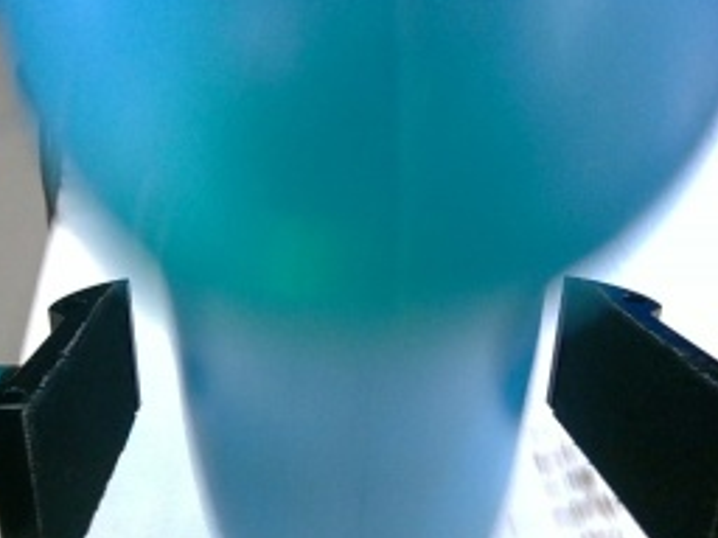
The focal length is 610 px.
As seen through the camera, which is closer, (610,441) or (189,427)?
(610,441)

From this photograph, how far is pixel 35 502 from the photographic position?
60 mm

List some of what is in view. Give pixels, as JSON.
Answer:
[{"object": "blurred blue bottle", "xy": [360, 197]}]

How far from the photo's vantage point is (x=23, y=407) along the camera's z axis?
0.06 metres

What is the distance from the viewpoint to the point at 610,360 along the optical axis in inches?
3.43

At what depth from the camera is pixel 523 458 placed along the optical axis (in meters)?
0.26

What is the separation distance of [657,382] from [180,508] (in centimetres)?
20.6

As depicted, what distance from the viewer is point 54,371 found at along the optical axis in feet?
0.22

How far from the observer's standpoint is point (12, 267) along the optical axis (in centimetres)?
117.7

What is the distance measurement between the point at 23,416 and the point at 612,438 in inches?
2.91

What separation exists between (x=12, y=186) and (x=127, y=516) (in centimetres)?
135.3

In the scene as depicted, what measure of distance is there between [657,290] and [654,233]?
4.0cm

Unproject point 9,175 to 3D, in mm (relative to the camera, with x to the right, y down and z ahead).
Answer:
(-832, -226, 1361)

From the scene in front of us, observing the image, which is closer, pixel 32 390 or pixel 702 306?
pixel 32 390

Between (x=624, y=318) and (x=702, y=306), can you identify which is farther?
(x=702, y=306)

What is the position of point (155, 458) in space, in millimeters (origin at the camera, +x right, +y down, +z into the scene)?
(-86, 80, 246)

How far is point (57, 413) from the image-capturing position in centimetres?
6.6

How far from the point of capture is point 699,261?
33.5 cm
